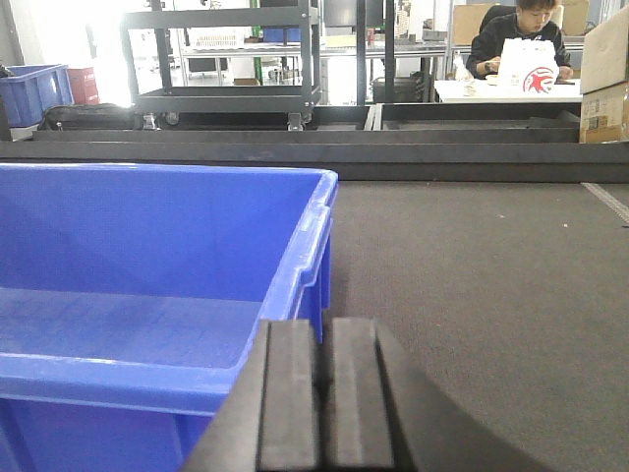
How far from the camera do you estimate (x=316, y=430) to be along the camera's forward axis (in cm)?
7.9

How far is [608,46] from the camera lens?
98.0 centimetres

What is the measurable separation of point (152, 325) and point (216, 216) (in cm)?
14.2

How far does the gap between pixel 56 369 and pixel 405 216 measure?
0.667 m

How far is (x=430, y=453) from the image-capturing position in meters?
0.069

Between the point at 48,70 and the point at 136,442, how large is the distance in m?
1.731

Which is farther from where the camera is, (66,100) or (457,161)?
(66,100)

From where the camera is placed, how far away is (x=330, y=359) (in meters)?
0.096

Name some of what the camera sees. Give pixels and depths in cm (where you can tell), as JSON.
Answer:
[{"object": "bin", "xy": [148, 285], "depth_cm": 60.6}, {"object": "low dark conveyor rail", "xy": [393, 151], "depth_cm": 98.8}, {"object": "seated person", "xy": [494, 40]}]

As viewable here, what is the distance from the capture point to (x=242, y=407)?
84mm

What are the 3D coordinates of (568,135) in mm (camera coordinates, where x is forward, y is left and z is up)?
(1164, -605, 204)

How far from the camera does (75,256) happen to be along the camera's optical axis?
606 millimetres

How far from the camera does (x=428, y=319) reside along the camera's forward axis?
1.818ft

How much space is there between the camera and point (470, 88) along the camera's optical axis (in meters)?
2.415

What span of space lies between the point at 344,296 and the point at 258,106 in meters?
1.241

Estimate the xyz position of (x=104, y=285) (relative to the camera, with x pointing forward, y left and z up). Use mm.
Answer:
(615, 264, -82)

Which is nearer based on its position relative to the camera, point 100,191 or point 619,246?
point 100,191
